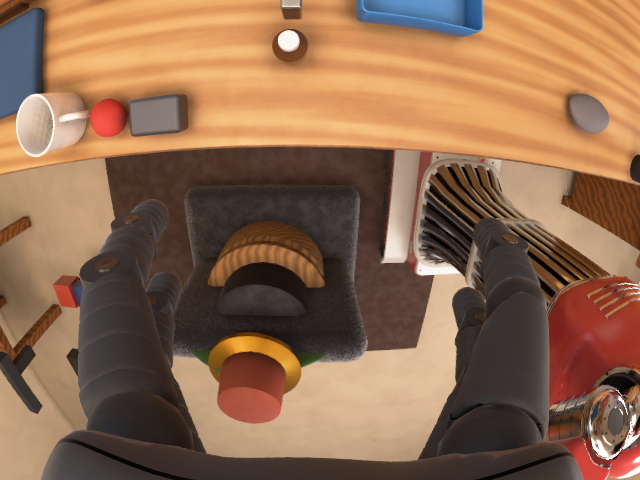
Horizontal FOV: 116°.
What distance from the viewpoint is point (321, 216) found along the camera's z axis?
1220 mm

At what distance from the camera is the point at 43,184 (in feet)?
3.921

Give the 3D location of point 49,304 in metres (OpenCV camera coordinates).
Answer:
(-1.758, 0.419, 1.505)

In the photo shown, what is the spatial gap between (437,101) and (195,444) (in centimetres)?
52.4

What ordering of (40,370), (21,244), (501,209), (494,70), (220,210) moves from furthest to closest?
(40,370) → (21,244) → (220,210) → (501,209) → (494,70)

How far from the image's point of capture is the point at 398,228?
123.0 cm

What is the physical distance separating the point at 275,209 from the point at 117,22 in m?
0.887

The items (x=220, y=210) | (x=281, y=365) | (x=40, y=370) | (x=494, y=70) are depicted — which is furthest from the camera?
(x=40, y=370)

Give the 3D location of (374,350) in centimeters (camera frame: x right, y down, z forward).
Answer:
(30.3, 61.5, 167.5)

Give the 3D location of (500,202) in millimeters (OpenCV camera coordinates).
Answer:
(572, -119, 890)

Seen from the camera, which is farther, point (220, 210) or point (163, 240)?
point (163, 240)

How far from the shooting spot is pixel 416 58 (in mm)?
423

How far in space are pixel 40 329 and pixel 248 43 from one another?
196.0cm

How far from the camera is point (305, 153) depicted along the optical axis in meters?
1.221

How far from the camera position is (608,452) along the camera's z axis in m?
0.192

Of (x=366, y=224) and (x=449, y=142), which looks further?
(x=366, y=224)

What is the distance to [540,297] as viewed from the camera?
7.1 centimetres

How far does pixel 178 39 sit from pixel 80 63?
0.659ft

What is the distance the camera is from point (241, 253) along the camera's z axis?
3.379ft

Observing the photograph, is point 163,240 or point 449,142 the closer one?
point 449,142

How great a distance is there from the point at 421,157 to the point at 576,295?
2.587 ft

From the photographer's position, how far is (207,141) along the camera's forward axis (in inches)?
18.36

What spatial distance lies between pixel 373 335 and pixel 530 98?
4.627 feet
